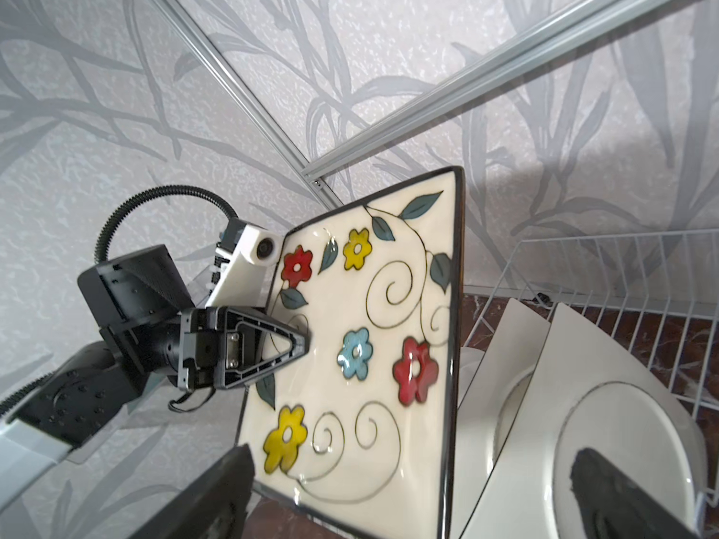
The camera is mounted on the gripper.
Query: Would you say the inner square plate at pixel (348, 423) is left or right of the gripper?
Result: left
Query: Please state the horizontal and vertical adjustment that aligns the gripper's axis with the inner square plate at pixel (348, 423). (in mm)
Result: left by 37mm, then down by 88mm
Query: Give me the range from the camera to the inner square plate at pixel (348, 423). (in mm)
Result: roughly 212mm
